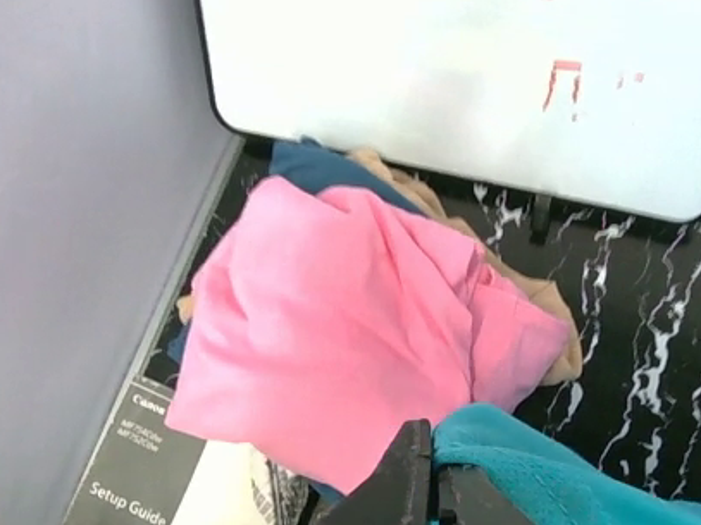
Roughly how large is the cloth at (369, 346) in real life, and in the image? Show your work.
Physical span ≈ 25.0 cm
Endpoints: (193, 280), (517, 403)
Span in pixels = √((517 − 193)² + (403 − 280)²) = 347 px
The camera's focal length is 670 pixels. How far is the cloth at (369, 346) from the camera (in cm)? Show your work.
Distance from the camera = focal length × physical span ÷ span in pixels = 670 × 25.0 ÷ 347 = 48.3 cm
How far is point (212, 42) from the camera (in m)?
0.53
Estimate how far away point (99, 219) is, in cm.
50.1
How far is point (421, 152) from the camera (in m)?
0.54
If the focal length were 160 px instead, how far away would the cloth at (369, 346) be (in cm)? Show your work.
Distance from the camera = focal length × physical span ÷ span in pixels = 160 × 25.0 ÷ 347 = 11.5 cm
